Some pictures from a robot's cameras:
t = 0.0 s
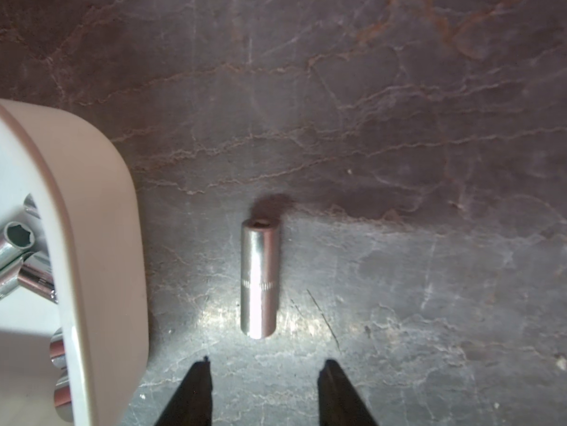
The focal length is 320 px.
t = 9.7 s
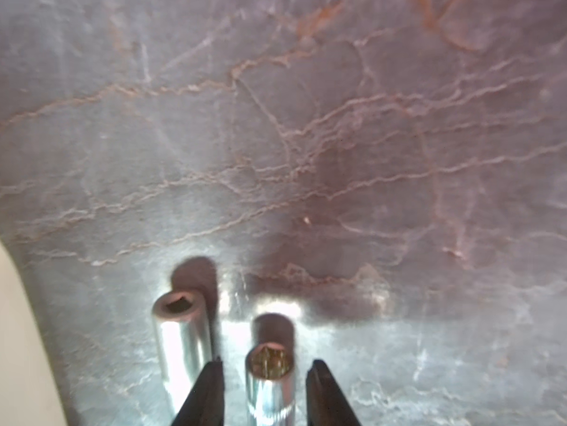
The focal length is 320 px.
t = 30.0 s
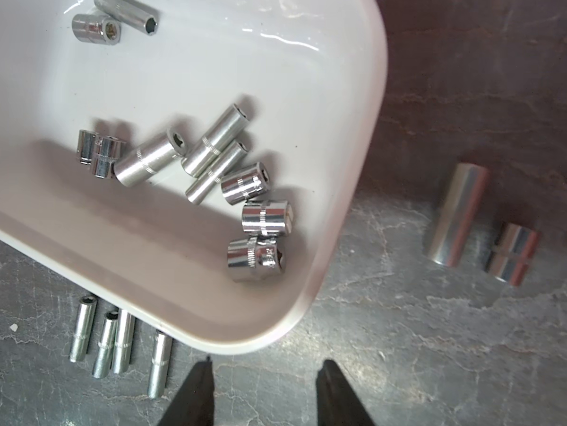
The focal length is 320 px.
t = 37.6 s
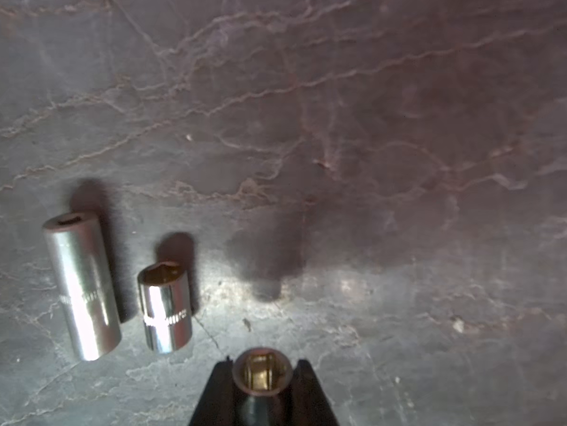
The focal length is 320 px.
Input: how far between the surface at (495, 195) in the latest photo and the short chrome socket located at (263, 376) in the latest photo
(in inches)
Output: 3.8
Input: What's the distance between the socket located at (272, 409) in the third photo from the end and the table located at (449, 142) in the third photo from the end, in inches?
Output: 3.6
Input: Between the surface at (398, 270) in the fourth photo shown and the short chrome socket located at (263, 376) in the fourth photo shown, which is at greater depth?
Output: surface at (398, 270) in the fourth photo shown
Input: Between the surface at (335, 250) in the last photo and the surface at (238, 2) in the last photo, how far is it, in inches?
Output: 3.3
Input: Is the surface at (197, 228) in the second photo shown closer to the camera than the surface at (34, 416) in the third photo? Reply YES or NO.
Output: YES
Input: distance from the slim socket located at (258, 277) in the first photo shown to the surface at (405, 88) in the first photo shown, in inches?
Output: 3.7
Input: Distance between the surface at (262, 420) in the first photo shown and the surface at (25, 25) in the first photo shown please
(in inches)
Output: 8.5
